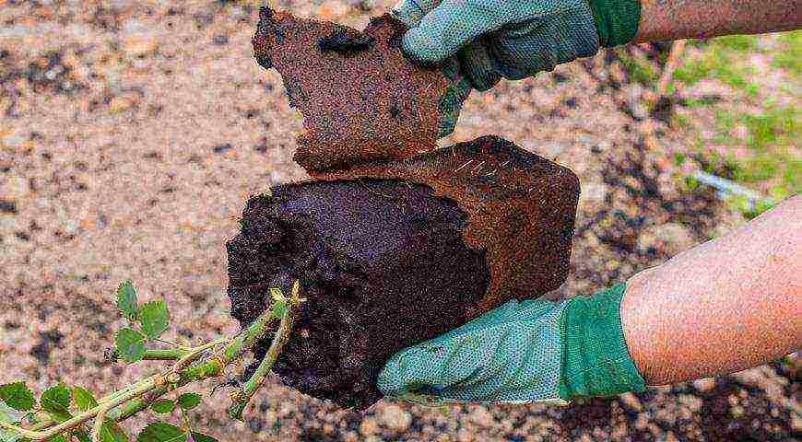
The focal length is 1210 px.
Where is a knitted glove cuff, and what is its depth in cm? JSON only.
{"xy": [596, 348], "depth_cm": 85.1}
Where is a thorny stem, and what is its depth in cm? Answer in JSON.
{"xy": [267, 358], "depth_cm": 88.4}
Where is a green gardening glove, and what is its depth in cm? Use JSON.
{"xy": [522, 355], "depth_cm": 87.5}
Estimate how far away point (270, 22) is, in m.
1.00
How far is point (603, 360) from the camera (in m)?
0.84
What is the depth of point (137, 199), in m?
1.31
